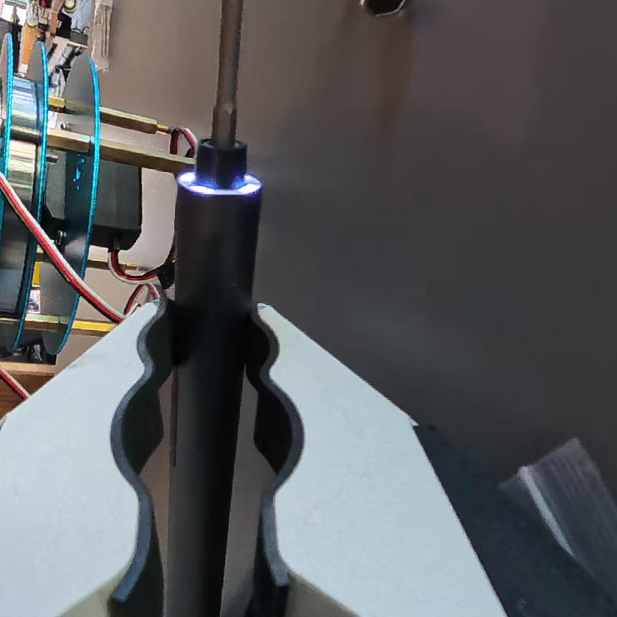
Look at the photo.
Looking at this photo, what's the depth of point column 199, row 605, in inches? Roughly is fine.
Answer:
6 inches.
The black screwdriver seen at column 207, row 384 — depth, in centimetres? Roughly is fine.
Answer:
13 centimetres.
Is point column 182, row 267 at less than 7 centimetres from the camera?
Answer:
No.
